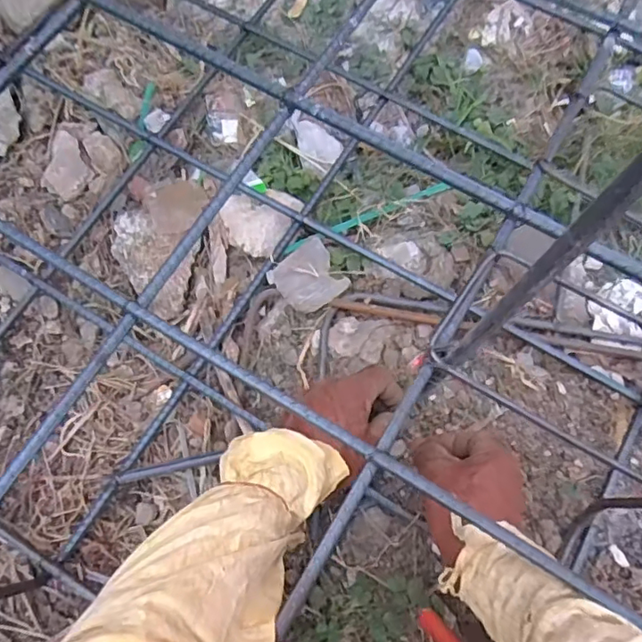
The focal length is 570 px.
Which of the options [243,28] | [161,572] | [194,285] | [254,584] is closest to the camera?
[161,572]

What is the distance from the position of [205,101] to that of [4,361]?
1.158ft

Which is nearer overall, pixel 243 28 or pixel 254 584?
pixel 254 584

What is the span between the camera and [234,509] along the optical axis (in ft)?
1.097

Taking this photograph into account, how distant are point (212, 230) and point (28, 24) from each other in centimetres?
37.0

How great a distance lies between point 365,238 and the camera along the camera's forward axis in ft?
1.911

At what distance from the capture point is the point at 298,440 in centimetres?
39.7

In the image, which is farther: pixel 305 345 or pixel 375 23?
pixel 375 23

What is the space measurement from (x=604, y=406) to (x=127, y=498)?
45.2 cm

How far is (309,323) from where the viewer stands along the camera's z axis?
557 mm

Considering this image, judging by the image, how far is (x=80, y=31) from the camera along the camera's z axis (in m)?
0.712

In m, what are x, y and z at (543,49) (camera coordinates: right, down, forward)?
(0.274, -0.334, 0.703)

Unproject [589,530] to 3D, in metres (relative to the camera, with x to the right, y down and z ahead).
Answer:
(0.228, 0.178, 0.483)

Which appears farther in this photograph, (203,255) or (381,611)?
(203,255)

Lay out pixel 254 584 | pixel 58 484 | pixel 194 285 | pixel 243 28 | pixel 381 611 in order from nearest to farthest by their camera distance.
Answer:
1. pixel 254 584
2. pixel 381 611
3. pixel 58 484
4. pixel 194 285
5. pixel 243 28

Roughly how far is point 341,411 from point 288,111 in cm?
22.1

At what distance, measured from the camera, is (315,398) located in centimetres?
43.8

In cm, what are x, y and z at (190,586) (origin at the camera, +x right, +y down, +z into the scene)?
(-6.2, 12.5, 26.9)

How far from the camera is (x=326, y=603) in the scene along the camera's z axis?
476 mm

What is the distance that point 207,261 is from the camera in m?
0.595

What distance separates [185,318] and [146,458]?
0.139 meters

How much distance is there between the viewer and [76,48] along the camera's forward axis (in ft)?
2.318

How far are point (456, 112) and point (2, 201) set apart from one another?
20.23 inches
